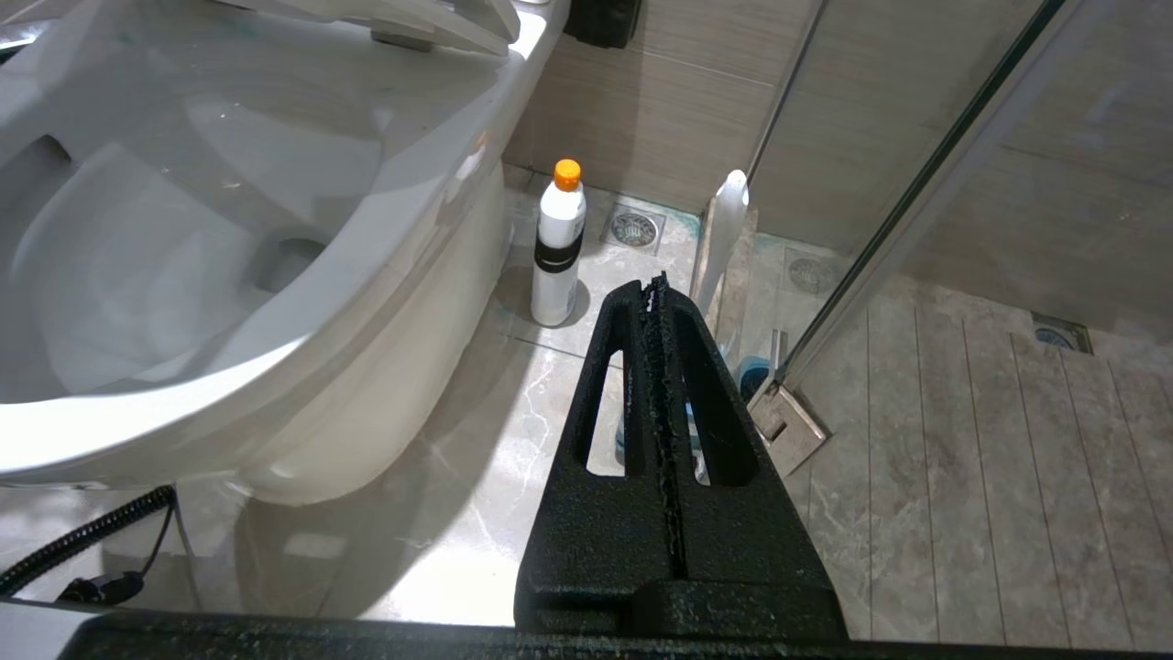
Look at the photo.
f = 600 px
what's the real distance the floor drain seen at column 808, row 271 to the white bottle seen at column 564, row 200
No need to be exact. Use a full sentence.

distance from the floor drain seen at column 808, row 271 to the white bottle seen at column 564, row 200 is roughly 500 mm

Set the gripper width for the white bottle seen at column 564, row 200: how wide is it? No need to be exact. Use a full sentence.

To grasp the white bottle seen at column 564, row 200, the gripper must open about 57 mm.

please estimate depth for the white bottle seen at column 564, row 200
No need to be exact. Use a full sentence.

The white bottle seen at column 564, row 200 appears at a camera distance of 717 mm.

How far away does the floor drain seen at column 808, row 271 sit from the point where this was shot? No need to be exact. Use a full sentence.

The depth at the floor drain seen at column 808, row 271 is 1005 mm.

